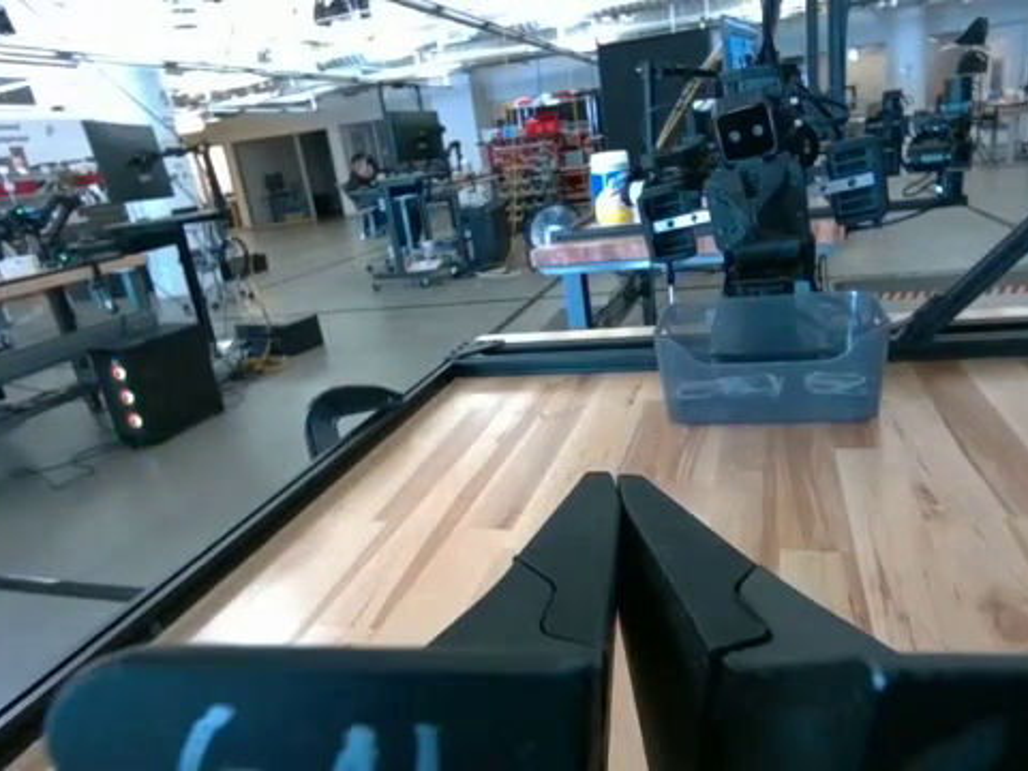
From the image, the width of the grey bin seen at (797,384) is estimated at 7.3 inches.
